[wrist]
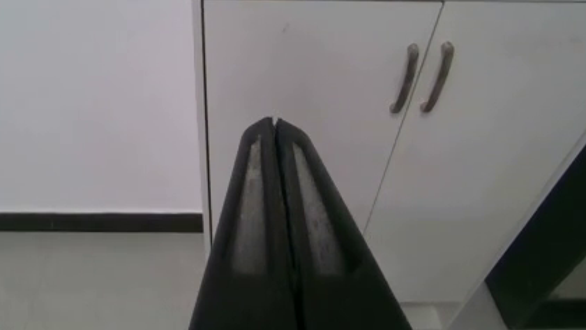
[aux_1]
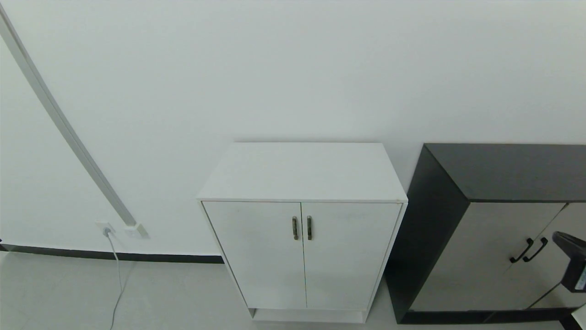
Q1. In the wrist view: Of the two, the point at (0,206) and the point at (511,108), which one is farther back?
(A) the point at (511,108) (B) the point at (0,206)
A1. (B) the point at (0,206)

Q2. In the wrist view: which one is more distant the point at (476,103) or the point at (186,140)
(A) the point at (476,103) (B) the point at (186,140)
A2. (B) the point at (186,140)

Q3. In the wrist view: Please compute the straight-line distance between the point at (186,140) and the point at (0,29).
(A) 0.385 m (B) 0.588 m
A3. (A) 0.385 m

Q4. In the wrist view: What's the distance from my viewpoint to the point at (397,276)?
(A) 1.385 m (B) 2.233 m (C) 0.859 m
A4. (C) 0.859 m

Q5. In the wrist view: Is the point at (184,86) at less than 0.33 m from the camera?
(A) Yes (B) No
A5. (B) No

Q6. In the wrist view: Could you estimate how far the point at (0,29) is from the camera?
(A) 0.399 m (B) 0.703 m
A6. (B) 0.703 m

